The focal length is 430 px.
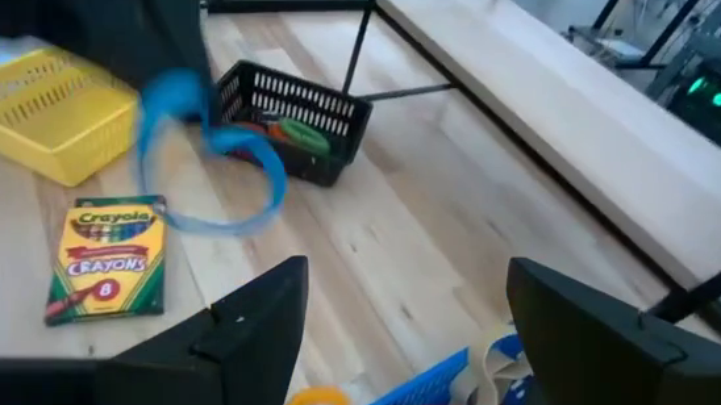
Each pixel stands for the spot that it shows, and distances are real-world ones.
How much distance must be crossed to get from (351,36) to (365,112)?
0.933ft

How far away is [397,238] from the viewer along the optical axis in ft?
1.381

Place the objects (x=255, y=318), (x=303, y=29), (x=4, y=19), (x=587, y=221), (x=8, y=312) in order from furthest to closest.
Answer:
(x=303, y=29) > (x=587, y=221) > (x=8, y=312) > (x=4, y=19) > (x=255, y=318)

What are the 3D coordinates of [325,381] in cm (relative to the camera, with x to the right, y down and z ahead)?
(-2.5, 13.0, 31.1)

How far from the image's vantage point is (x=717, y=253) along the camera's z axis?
28.1cm

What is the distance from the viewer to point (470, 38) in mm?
428

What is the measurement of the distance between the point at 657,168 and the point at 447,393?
246 mm

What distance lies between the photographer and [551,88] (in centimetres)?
39.5

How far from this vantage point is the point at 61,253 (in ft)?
1.044

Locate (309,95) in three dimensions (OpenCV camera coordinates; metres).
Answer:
(-0.056, -0.120, 0.478)

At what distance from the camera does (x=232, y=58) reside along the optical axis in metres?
0.564

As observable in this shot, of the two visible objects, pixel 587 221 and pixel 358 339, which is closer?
pixel 358 339

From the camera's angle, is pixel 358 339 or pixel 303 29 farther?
pixel 303 29

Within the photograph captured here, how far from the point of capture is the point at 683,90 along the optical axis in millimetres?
2644

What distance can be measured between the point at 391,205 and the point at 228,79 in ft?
0.701

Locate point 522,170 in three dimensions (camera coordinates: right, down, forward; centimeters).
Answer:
(21.2, -4.2, 55.2)

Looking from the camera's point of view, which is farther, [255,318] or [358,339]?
[358,339]

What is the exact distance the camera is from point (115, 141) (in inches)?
15.08

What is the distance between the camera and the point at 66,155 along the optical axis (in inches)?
13.21

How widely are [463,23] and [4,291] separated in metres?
0.466

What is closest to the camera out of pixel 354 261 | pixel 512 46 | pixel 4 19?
pixel 4 19

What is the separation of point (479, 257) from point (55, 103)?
1.464ft

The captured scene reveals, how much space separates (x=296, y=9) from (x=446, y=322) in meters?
0.568
